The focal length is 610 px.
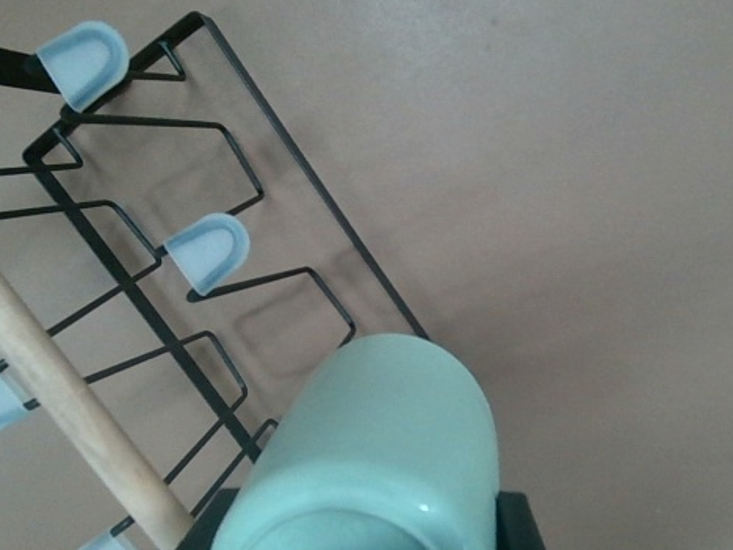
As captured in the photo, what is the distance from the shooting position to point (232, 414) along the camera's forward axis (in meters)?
0.365

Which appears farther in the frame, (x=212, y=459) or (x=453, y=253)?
(x=212, y=459)

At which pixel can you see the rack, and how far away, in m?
(191, 234), 0.195 m

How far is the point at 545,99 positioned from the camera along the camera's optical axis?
0.310 m

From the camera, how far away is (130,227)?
0.358 metres

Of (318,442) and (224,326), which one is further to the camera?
(224,326)

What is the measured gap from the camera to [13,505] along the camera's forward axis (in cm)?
42.0

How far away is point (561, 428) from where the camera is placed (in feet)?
1.126

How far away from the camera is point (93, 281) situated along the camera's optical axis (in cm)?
37.5

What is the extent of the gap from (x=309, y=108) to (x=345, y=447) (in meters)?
0.244

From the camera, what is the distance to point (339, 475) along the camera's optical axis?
0.115 metres

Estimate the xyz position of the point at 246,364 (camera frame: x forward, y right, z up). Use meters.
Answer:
(0.368, -0.071, -0.054)

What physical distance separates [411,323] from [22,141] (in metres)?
0.245

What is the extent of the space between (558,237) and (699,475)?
0.165 metres

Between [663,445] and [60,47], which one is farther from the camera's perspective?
[663,445]

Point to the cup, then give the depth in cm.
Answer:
(364, 517), 11.2 cm

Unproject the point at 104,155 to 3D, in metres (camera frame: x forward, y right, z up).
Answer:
(0.357, -0.148, 0.067)

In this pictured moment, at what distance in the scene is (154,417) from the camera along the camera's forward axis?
0.391m

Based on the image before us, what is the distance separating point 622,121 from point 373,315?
0.555 ft
